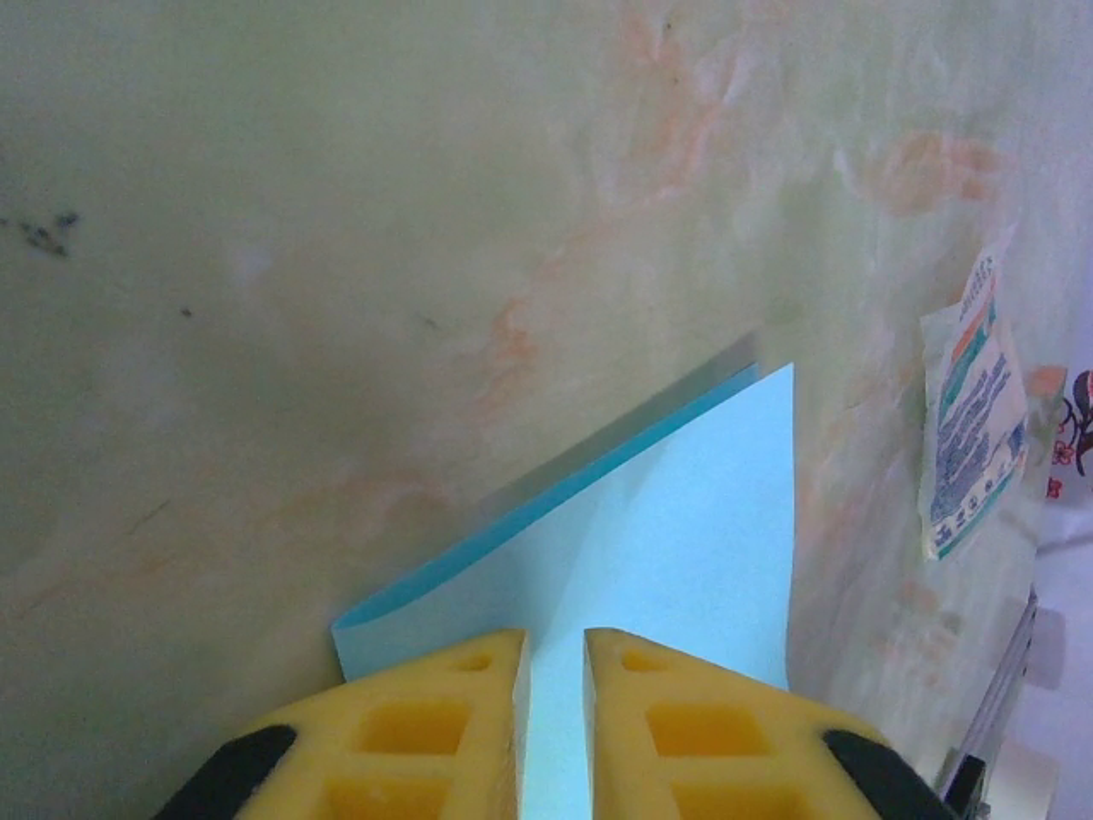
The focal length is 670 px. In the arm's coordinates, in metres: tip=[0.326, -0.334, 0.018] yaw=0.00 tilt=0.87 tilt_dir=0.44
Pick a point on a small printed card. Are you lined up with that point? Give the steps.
Small printed card: at (970, 409)
Going straight down, the gripper lands at: (537, 611)
Gap right in the image: about 0.228 m
Gap up in the image: about 0.003 m
Image right, in the arm's axes = (cos(yaw), sin(yaw)) = (cos(0.00), sin(0.00)) = (1.000, 0.000)
Image up, in the arm's axes = (-sin(yaw), cos(yaw)) = (0.000, 1.000)
Move = gap right * image right + gap up * image up = 0.228 * (1.000, 0.000) + 0.003 * (0.000, 1.000) = (0.228, 0.003) m
Target = tip + move = (0.326, -0.334) + (0.228, 0.003) = (0.554, -0.331) m
Distance to move = sqrt(0.228^2 + 0.003^2) = 0.228 m
Lined up (within 0.02 m)? 0.228 >= 0.02, so no
